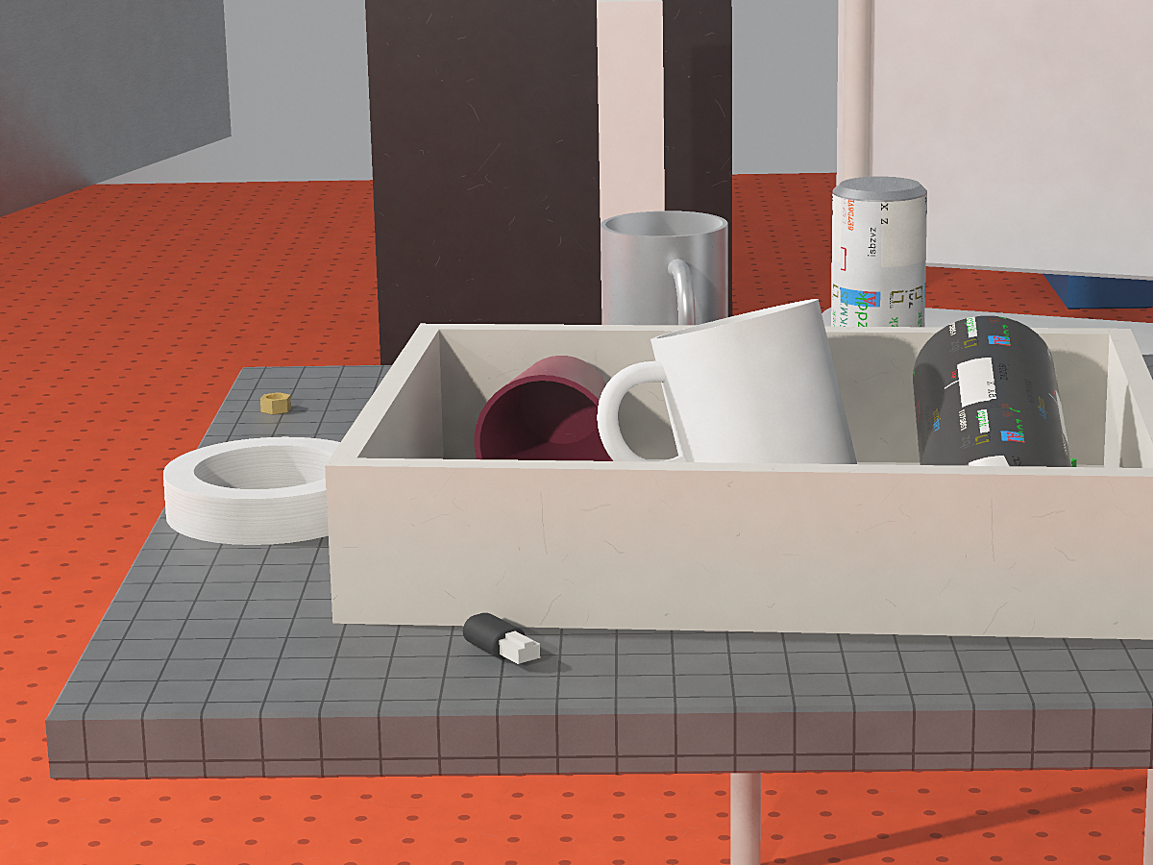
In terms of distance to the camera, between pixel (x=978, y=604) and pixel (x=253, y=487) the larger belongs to pixel (x=253, y=487).
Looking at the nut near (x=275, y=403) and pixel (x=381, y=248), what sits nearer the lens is the nut near (x=275, y=403).
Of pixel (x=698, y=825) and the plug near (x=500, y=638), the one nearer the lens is the plug near (x=500, y=638).
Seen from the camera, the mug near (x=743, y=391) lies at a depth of 1.173 metres.
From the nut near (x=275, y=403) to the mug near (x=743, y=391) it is 0.391 metres.
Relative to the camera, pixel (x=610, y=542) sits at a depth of 1.116 metres.
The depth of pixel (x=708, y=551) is 1.112 metres.
